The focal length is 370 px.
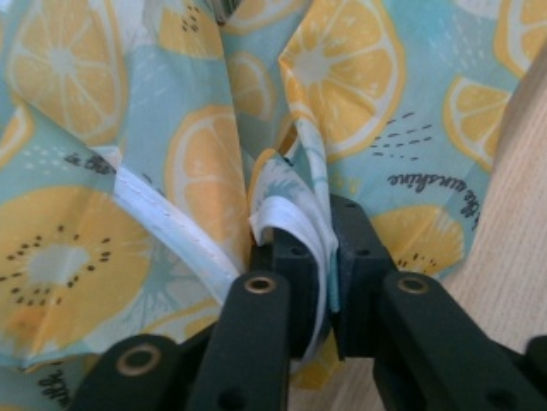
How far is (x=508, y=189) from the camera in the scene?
0.394 feet

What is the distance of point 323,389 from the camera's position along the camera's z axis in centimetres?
8.9

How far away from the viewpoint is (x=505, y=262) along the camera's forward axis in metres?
0.113

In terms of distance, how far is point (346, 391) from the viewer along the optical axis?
0.286 ft

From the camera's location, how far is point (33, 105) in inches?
4.57

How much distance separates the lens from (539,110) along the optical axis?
0.428 ft

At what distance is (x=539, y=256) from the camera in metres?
0.112

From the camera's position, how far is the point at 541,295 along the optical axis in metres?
0.108
